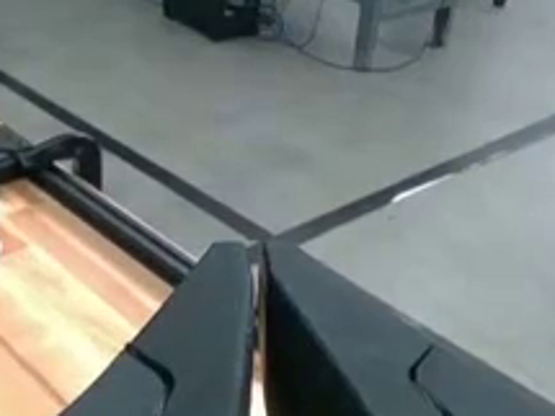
- Range to the spot at (246, 130)? Reply in plain English.
- The spot at (246, 130) appears at a camera distance of 9.6 ft.
- What's the depth to the spot at (202, 63)? Reply in plain English.
- The estimated depth of the spot at (202, 63) from the camera is 11.3 ft.
- At what distance from the camera does the spot at (458, 158) appear? Reply in plain English.
- The distance between the lens and the spot at (458, 158) is 9.5 ft.
- quick q: the spot at (158, 396) under 0.4 ft from the cam?
- yep
- What's the depth of the spot at (378, 91) in this frame? Reply in plain English.
- The spot at (378, 91) is at a depth of 11.0 ft.
- For this image, determine the depth of the spot at (29, 264). Reply in plain English.
- The distance between the lens and the spot at (29, 264) is 2.2 ft.
- If I'm looking through this camera, how far away is the spot at (112, 114)? Reply in plain English.
- Looking through the camera, the spot at (112, 114) is about 9.6 ft away.
